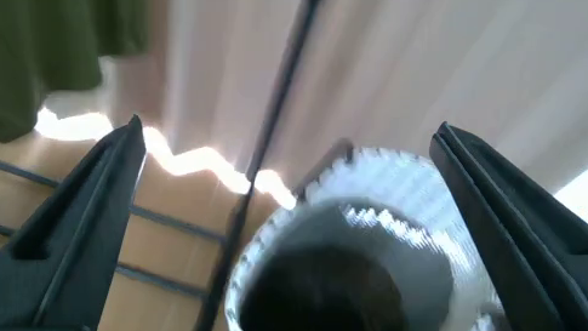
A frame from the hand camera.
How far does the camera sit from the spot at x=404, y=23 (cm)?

The depth of the spot at x=404, y=23 is 81.5 cm.

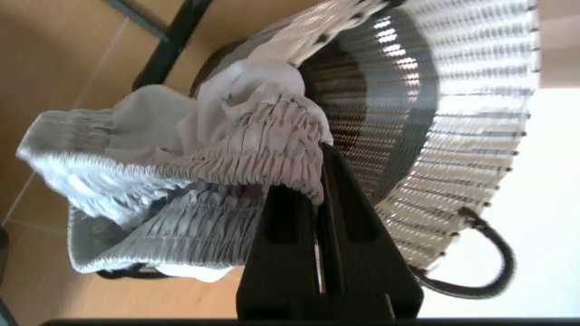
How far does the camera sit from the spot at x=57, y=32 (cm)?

The depth of the spot at x=57, y=32 is 44.5 cm.

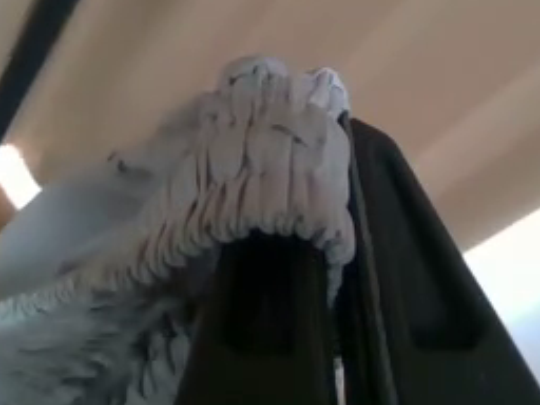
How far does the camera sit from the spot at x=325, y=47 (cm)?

The depth of the spot at x=325, y=47 is 83.7 cm.

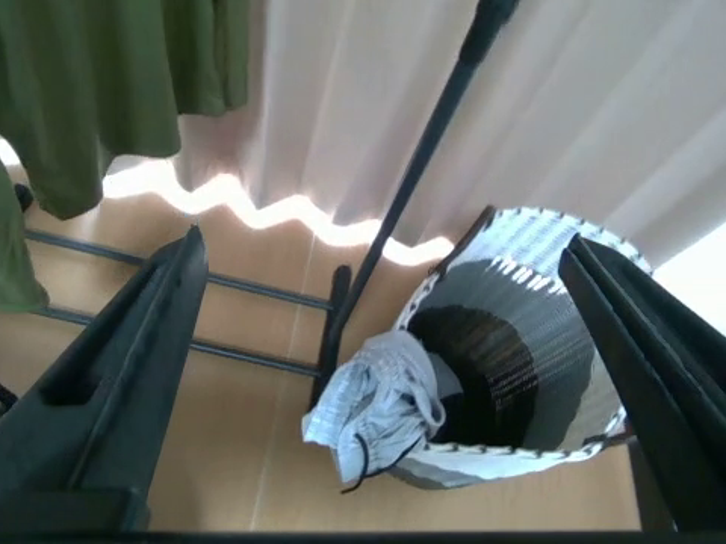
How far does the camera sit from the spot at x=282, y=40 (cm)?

The depth of the spot at x=282, y=40 is 84.7 cm.

